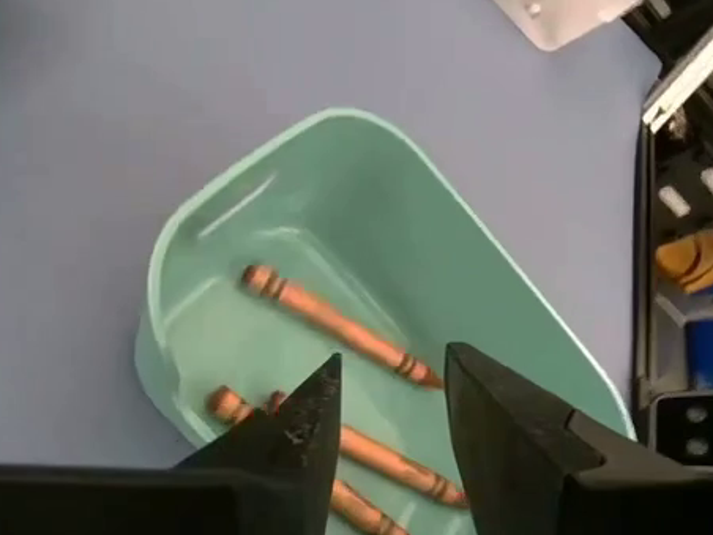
Which one's nearer, the teal plastic tray near (505, 318) or the spot at (396, 67)?
Answer: teal plastic tray near (505, 318)
Depth-wise, which is further back, the spot at (663, 185) or the spot at (250, 267)?
Answer: spot at (663, 185)
How far apart, point to point, are the spot at (33, 456) and the teal plastic tray near (505, 318)? (in centimeters) Round it. Leave out the unit.
Answer: 15
How far is the spot at (701, 368) beyond the spot at (33, 456) as seen from the camera? (in centimeters) Round it. Leave out the unit.
Answer: 212
Depth of the spot at (37, 193) from the viewer? (in centimeters) Round it. Leave out the unit.
Answer: 15
